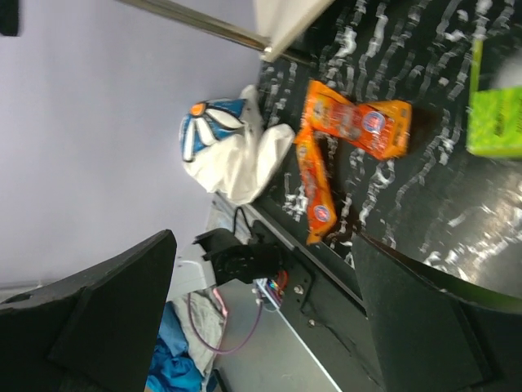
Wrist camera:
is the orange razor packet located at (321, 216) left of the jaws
no
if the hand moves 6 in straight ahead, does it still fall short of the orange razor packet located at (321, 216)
yes
